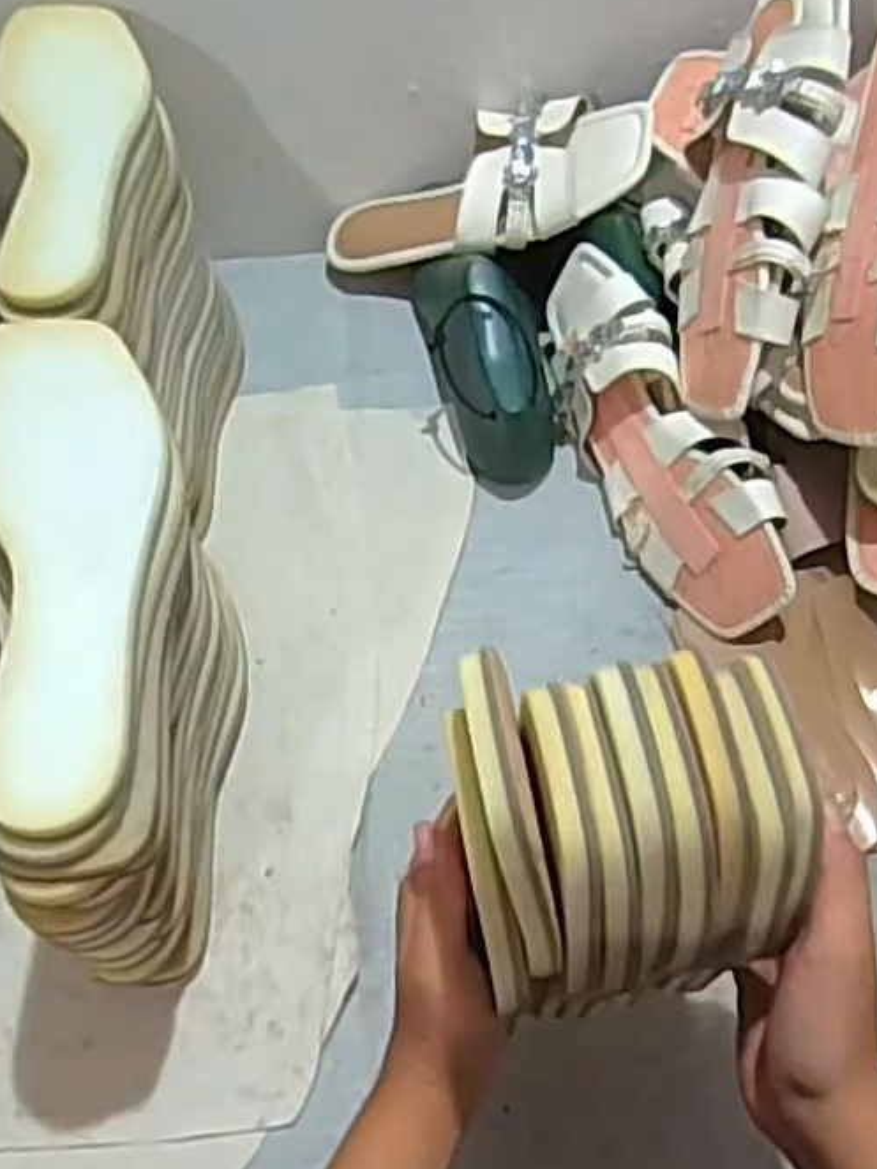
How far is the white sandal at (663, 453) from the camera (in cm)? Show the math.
Edge pixels: (550, 291), (778, 615)
Physical size ≈ 24.8 cm
Size in pixels = √((778 - 550)² + (615 - 291)²) = 396 px
Focal length ≈ 1160 px
Depth = focal length × physical size / size in pixels = 1160 × 24.8 / 396 = 72.6 cm
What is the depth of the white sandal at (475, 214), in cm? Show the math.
Edge pixels: (334, 220), (649, 169)
Physical size ≈ 21.6 cm
Size in pixels = √((649 - 334)² + (220 - 169)²) = 319 px
Depth = focal length × physical size / size in pixels = 1160 × 21.6 / 319 = 78.5 cm
